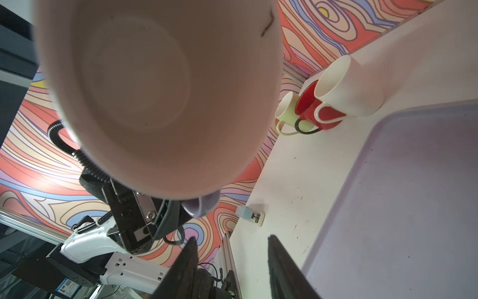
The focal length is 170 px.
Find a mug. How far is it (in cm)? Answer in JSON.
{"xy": [347, 89], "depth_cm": 29.4}
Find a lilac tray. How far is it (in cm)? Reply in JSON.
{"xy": [395, 246], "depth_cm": 20.3}
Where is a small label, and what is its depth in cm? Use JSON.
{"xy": [68, 287], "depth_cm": 68.3}
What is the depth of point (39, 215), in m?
0.67
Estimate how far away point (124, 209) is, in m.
0.16
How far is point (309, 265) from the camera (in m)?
0.30
